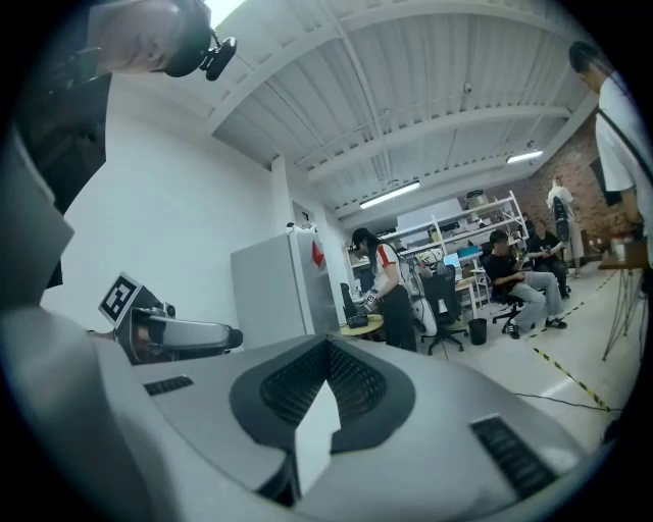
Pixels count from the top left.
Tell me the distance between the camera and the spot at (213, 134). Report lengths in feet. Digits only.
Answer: 4
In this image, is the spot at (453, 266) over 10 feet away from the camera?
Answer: no
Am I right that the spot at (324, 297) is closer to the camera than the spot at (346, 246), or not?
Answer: yes
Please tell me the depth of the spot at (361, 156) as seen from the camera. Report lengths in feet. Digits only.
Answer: 6
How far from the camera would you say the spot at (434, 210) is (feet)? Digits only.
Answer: 13
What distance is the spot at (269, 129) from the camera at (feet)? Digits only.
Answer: 5
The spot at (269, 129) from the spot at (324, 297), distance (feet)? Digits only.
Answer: 6
